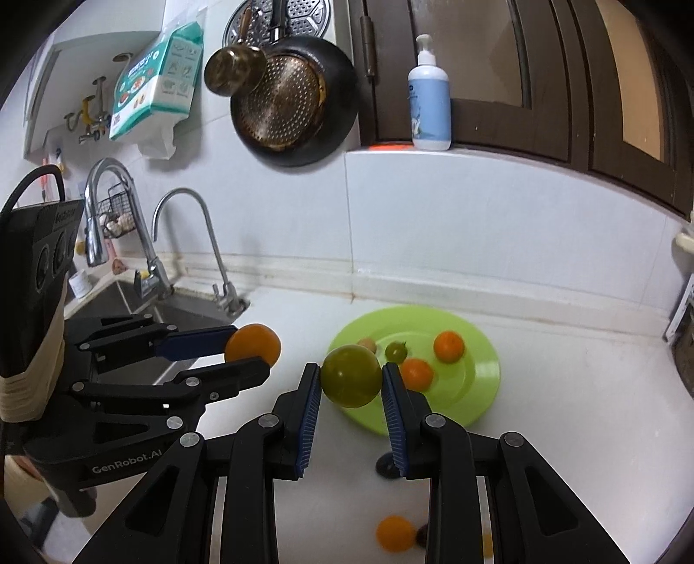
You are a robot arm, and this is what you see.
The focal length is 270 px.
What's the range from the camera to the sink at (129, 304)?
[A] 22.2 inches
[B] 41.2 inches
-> A
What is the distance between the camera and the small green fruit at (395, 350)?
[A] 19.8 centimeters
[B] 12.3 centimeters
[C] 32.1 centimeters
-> C
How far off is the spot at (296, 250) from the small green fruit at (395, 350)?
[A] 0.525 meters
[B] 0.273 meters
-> B
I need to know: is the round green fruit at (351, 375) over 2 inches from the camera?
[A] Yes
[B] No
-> A
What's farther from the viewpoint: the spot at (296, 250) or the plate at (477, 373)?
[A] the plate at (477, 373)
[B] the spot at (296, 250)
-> B
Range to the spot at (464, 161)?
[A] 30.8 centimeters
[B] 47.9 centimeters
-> A
